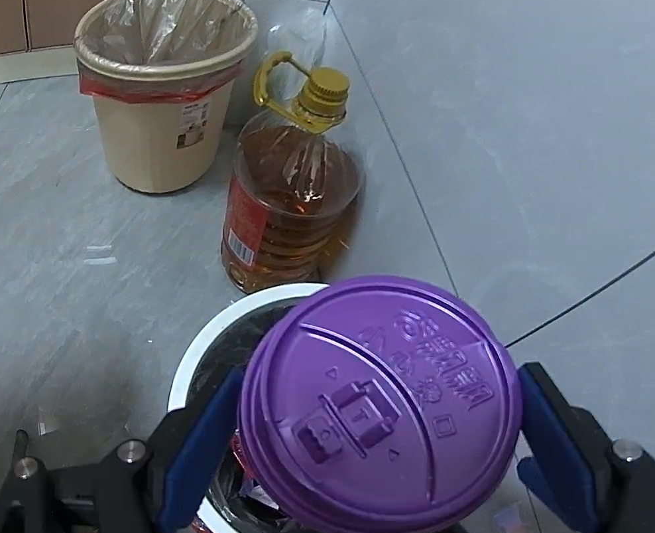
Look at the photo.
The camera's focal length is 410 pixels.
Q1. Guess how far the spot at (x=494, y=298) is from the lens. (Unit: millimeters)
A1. 307 millimeters

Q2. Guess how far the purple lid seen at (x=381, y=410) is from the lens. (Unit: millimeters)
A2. 93 millimeters

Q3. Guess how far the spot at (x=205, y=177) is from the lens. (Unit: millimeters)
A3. 709 millimeters

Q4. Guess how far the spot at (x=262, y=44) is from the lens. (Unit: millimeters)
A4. 607 millimeters

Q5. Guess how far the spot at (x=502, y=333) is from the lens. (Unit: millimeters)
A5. 300 millimeters

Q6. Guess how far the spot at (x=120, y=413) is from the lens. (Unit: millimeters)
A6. 483 millimeters

